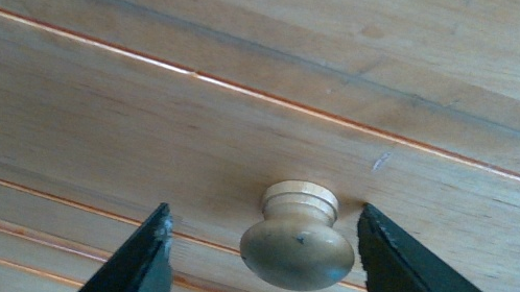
Can the hand, opened 0.01 m, get around the knob at (298,245)? True or false?
false
